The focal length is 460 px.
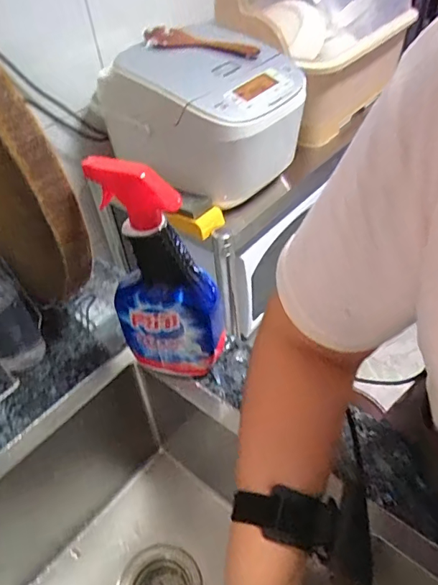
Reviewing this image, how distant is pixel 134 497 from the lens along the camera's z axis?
0.703 m

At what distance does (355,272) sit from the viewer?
0.288 m

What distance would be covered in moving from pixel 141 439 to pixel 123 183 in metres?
0.512

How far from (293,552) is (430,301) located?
201 mm

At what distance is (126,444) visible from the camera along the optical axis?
78.6 centimetres

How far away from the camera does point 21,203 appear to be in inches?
18.86

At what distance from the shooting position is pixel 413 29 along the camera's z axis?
103.3cm

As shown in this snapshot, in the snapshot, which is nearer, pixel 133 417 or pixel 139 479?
pixel 139 479

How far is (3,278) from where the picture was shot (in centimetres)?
59.5

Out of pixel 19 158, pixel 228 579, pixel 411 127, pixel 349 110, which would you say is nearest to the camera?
pixel 411 127

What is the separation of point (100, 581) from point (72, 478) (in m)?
0.159

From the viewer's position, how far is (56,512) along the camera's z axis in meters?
0.722

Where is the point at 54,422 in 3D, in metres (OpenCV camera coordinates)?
(-0.200, 0.158, 0.561)

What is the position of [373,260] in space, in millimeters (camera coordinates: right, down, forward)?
(91, -19, 272)

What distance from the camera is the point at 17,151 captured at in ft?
1.370

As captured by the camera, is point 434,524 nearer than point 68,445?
Yes

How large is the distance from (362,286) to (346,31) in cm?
89.1

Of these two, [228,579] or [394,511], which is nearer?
[228,579]

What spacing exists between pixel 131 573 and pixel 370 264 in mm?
558

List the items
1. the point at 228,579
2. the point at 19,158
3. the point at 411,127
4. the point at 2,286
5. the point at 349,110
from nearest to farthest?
the point at 411,127 < the point at 228,579 < the point at 19,158 < the point at 2,286 < the point at 349,110

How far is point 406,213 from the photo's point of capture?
0.787 ft

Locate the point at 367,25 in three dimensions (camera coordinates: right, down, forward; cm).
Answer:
(31.4, -56.1, 97.3)

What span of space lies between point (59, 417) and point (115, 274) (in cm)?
25.3
